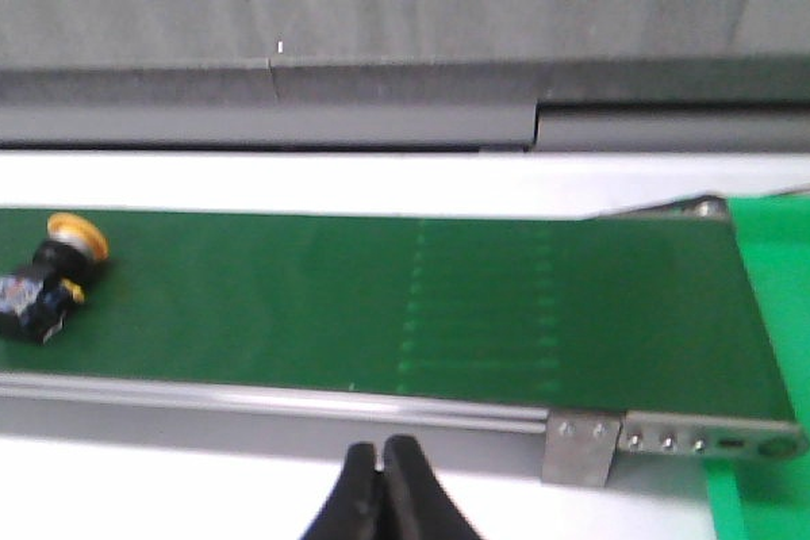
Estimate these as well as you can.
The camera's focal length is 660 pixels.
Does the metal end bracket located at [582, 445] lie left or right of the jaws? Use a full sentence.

To grasp the metal end bracket located at [582, 445], the jaws have to slide right.

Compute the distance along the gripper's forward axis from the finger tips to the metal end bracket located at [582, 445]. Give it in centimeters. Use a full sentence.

Along the gripper's pointing direction, the metal end bracket located at [582, 445] lies ahead of the fingertips by 18.0 centimeters.

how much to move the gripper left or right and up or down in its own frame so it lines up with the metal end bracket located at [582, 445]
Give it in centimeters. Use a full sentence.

The in-plane displacement from the gripper axis to the metal end bracket located at [582, 445] amounts to 9.7 centimeters right and 10.5 centimeters down.

